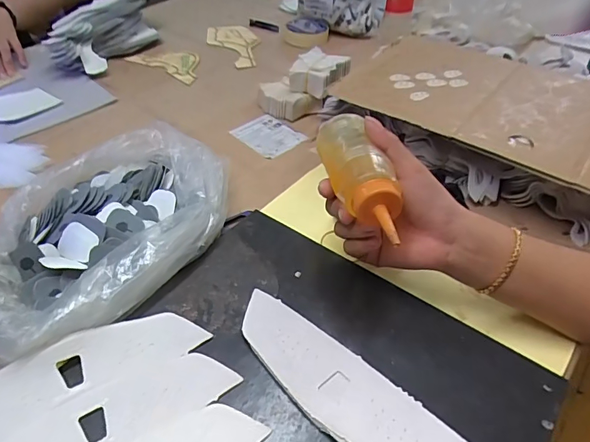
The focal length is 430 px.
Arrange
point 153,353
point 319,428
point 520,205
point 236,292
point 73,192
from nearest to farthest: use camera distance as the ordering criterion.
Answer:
1. point 319,428
2. point 153,353
3. point 236,292
4. point 73,192
5. point 520,205

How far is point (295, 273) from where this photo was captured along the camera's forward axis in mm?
399

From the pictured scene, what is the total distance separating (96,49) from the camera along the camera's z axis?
0.749 m

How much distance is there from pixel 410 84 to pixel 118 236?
0.385 m

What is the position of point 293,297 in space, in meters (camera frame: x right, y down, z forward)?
(-0.002, 0.067, 0.377)

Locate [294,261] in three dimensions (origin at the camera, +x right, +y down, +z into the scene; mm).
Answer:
(-1, 38, 409)

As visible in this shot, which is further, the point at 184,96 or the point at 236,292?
the point at 184,96

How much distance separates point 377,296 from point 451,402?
0.102 m

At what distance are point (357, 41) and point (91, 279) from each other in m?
0.700

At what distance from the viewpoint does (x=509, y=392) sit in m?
0.330

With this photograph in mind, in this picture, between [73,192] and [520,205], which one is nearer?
[73,192]

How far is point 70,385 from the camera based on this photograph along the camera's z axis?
1.023ft

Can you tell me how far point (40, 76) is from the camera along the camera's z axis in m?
0.705

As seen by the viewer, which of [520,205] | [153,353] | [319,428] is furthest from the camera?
[520,205]

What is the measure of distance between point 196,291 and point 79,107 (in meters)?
0.447

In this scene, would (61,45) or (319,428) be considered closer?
(319,428)

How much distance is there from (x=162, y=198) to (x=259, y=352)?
19.4cm

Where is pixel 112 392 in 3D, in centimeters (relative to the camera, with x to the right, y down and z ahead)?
(-13.5, 12.7, 31.1)

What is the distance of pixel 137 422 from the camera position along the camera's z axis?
0.298m

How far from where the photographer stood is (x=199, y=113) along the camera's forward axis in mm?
636

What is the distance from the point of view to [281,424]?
303mm

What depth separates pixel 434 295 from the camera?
0.415m

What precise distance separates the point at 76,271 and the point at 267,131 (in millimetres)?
328
